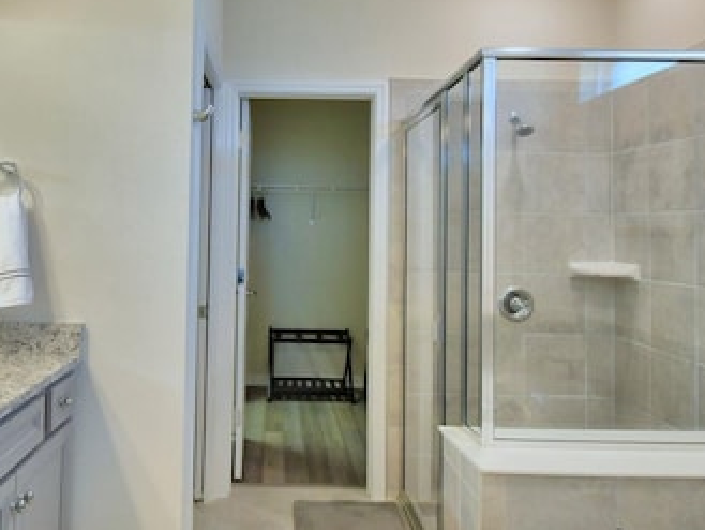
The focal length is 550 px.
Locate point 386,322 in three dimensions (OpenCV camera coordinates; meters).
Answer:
(0.15, 0.27, 2.85)

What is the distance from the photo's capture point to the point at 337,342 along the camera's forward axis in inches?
180

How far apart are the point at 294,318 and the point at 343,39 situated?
2.51 meters

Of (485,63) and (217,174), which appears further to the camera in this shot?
(217,174)

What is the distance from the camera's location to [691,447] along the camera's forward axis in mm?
2003

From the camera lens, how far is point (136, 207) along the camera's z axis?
5.76 ft

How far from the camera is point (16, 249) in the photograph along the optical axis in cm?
161

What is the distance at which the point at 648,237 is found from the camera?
2534mm

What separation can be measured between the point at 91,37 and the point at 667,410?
8.50 ft

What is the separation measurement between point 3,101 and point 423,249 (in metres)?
1.91

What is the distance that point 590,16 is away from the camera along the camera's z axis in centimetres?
294

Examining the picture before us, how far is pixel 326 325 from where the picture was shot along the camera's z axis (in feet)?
15.3

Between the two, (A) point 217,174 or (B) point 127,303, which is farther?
(A) point 217,174

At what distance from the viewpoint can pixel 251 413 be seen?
4007mm

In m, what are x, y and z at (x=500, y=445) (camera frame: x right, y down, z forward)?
(0.44, 0.55, 1.88)

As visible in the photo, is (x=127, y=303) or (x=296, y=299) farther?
(x=296, y=299)

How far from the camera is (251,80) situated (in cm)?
267

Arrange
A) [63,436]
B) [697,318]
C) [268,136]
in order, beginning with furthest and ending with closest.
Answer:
[268,136], [697,318], [63,436]

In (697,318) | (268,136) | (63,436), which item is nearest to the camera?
(63,436)

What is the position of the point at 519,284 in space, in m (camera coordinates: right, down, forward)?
(0.72, 0.07, 2.60)

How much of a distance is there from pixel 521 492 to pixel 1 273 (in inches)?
66.5

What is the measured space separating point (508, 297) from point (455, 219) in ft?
1.54

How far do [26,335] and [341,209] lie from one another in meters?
3.15
